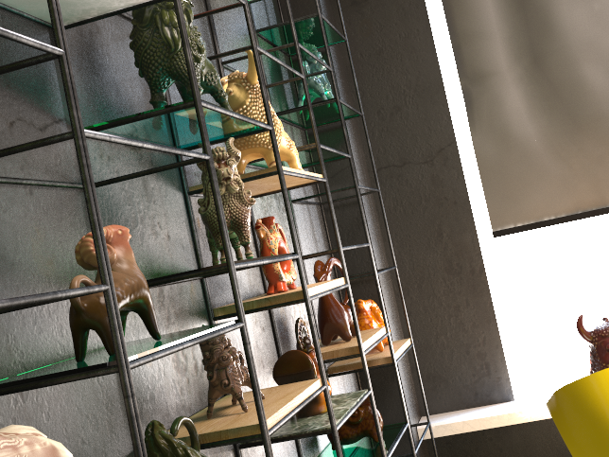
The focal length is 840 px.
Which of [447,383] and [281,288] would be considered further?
[447,383]

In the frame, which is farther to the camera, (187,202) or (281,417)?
(187,202)

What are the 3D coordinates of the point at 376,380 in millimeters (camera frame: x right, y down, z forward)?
(315, 659, 3640)

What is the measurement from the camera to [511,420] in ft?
11.8

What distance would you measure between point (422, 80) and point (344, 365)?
146 centimetres

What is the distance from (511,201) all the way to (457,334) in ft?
2.17

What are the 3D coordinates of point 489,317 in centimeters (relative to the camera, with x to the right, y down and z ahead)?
(85, 41, 380)

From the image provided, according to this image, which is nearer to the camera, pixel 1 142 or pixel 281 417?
pixel 1 142

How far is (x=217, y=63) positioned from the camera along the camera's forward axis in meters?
2.71

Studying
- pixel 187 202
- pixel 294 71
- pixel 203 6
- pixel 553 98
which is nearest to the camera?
pixel 187 202

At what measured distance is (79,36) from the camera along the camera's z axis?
1.85 metres

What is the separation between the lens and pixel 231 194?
1.89m

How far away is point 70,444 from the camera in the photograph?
150cm

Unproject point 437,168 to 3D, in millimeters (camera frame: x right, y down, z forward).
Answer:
(618, -277, 3855)

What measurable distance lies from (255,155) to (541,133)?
1.85 metres

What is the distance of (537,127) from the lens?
12.2 ft

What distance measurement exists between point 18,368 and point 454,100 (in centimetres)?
309

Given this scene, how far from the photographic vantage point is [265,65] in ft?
10.8

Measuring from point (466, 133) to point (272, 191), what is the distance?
1719 mm

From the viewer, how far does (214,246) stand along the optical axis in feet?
6.57

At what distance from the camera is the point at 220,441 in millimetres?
1681

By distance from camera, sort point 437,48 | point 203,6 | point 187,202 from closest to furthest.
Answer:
1. point 187,202
2. point 203,6
3. point 437,48

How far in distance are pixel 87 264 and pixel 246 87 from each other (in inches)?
36.9
